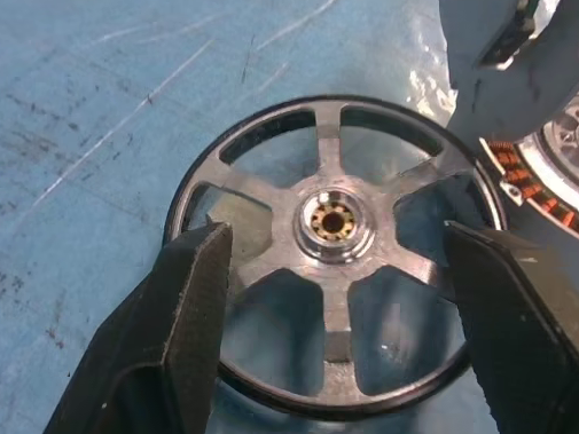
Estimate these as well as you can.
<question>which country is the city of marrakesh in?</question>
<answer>morocco</answer>
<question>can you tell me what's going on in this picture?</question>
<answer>a round metal part with six spokes and a bearing in its middle sits on a scratched blue surface between two dark gripper fingers, with a part with copper windings partly in view at the right.</answer>
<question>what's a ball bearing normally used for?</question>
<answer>it lets a part spin smoothly with little friction.</answer>
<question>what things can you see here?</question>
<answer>a spoked metal wheel-like part, copper windings, a grey curved part, dark gripper fingers, a blue surface</answer>
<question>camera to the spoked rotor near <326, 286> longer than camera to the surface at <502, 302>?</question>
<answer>Yes.</answer>
